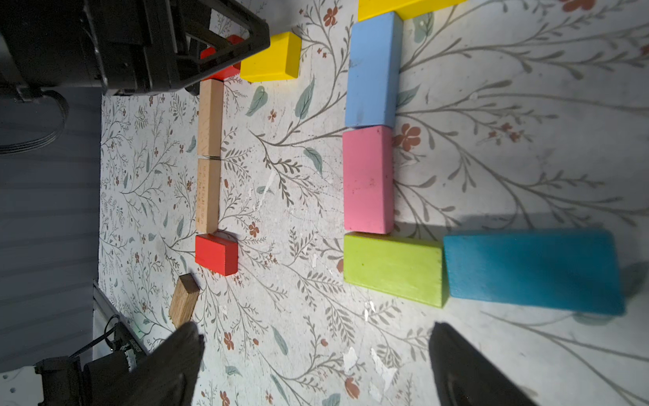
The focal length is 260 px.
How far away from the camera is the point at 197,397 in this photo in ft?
1.10

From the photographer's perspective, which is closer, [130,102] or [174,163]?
[174,163]

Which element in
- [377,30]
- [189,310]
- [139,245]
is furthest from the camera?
[139,245]

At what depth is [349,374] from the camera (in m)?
0.20

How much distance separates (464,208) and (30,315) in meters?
0.85

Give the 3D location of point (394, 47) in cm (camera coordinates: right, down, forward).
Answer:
(4.1, -8.6, 15.2)

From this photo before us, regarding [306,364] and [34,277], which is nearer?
[306,364]

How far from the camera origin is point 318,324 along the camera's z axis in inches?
8.37

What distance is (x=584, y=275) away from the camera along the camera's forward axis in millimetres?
109

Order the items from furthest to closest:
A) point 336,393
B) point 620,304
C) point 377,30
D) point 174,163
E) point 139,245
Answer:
point 139,245
point 174,163
point 336,393
point 377,30
point 620,304

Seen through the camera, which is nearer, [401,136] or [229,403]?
[401,136]

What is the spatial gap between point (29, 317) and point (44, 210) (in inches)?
8.50

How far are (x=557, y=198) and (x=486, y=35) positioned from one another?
8.2cm

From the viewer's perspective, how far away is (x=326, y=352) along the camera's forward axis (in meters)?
0.21

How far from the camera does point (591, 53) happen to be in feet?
0.37

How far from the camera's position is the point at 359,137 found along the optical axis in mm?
164

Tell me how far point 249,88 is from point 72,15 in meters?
0.14

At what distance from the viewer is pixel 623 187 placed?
4.36 inches

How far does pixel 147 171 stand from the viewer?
1.355 feet

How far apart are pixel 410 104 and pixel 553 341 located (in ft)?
0.43

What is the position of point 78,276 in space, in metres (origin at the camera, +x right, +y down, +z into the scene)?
(-0.580, 0.160, 0.613)

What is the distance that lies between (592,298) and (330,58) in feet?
0.62

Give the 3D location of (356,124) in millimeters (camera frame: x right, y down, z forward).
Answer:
(20, -47, 166)
